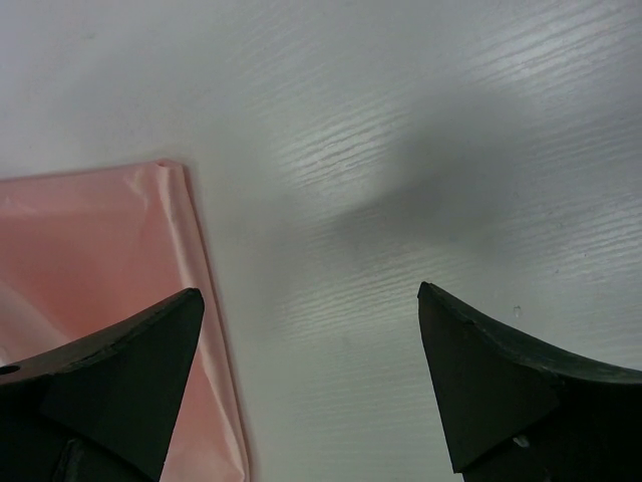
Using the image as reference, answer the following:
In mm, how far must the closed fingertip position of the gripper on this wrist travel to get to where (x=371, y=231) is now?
64

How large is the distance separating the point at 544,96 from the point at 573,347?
0.374ft

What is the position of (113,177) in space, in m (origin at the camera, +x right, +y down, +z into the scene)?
(-0.130, -0.041, 0.245)

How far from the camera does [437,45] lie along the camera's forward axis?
0.166m

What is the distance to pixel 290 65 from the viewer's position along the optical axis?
18.9 cm

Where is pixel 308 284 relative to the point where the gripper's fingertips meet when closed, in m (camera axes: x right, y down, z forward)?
(-0.003, 0.003, 0.072)

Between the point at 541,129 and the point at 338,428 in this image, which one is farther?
the point at 338,428

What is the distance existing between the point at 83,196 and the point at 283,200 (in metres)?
0.144

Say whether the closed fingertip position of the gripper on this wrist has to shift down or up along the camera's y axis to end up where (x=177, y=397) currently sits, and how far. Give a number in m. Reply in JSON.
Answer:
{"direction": "down", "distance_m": 0.028}

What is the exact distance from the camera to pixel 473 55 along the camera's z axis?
16.3 cm

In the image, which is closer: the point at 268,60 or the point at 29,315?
the point at 268,60

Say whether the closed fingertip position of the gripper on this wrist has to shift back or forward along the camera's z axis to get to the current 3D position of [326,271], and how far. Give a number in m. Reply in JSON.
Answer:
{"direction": "forward", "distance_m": 0.066}

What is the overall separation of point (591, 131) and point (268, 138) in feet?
0.471

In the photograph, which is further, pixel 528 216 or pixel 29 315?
pixel 29 315

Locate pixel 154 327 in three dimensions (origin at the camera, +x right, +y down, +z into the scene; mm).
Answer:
(-46, 23, 108)

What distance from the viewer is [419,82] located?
6.79 inches

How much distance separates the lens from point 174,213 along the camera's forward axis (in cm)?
23.4

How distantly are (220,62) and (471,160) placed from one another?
133 millimetres

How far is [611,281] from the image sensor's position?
6.69 inches

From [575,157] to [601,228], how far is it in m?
0.032

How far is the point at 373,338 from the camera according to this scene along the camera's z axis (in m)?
0.218

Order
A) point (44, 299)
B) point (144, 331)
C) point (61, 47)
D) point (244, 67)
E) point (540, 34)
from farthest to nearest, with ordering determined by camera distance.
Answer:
point (44, 299) > point (61, 47) > point (244, 67) > point (540, 34) > point (144, 331)

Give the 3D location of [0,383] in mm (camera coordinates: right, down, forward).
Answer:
(-53, 23, 65)

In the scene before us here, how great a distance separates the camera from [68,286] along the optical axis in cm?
28.9

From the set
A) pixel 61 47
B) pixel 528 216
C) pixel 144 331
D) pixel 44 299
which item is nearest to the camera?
pixel 144 331

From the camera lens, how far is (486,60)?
0.161 m

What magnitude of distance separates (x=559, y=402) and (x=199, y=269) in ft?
0.696
